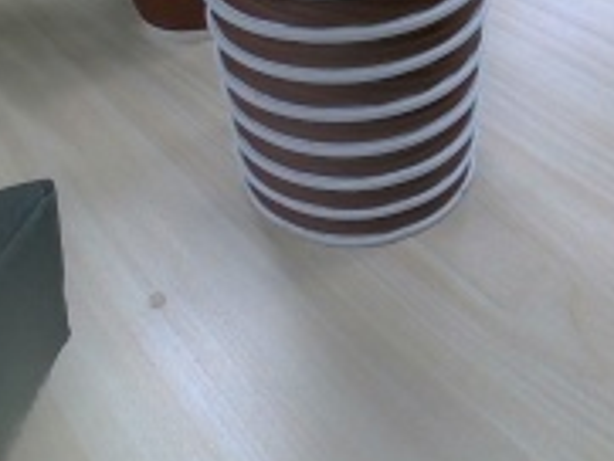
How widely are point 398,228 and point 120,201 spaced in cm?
10.5

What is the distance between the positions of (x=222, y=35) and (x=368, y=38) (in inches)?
1.89

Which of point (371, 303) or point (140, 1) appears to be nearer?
point (371, 303)

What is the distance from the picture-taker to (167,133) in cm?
30.0

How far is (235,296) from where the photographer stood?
0.791 feet

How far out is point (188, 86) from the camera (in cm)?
32.2

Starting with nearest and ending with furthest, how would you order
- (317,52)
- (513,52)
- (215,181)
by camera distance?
(317,52)
(215,181)
(513,52)

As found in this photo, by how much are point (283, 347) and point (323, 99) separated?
0.248ft

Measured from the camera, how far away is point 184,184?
278 mm

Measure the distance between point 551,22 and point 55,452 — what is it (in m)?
0.266

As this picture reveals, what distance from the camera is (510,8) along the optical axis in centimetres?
33.8

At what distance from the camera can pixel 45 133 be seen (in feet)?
1.013

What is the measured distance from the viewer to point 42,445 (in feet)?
0.697

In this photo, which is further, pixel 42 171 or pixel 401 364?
pixel 42 171

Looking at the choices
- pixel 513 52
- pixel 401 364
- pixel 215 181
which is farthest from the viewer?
pixel 513 52

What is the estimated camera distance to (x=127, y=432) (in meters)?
0.213

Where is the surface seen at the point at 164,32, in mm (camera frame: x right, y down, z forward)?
(-70, -98, 354)

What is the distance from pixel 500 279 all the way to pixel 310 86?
8.7 centimetres

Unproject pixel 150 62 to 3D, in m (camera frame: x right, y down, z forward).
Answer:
(-0.073, -0.079, 0.337)

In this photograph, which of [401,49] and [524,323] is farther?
[524,323]

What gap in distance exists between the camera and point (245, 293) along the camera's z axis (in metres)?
0.241

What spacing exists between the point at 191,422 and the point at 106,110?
6.20 inches

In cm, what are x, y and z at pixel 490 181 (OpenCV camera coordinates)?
(6.5, -1.8, 26.6)
